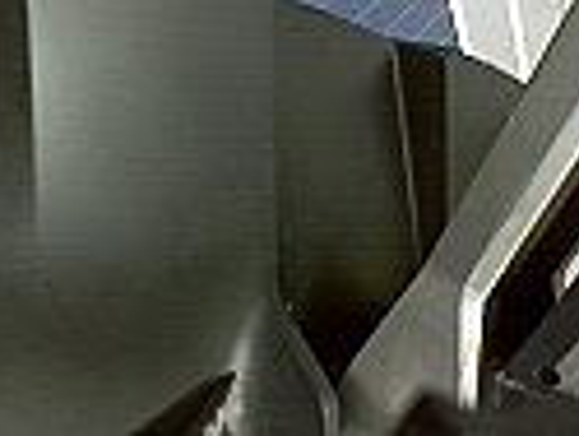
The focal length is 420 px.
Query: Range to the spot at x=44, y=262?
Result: About 165 millimeters from the camera.
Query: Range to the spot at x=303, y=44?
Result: About 313 millimeters from the camera.
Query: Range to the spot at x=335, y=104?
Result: About 330 millimeters from the camera.
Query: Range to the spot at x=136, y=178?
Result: About 190 millimeters from the camera.
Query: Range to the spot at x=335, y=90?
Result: About 331 millimeters from the camera.
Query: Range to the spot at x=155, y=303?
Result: About 195 millimeters from the camera.
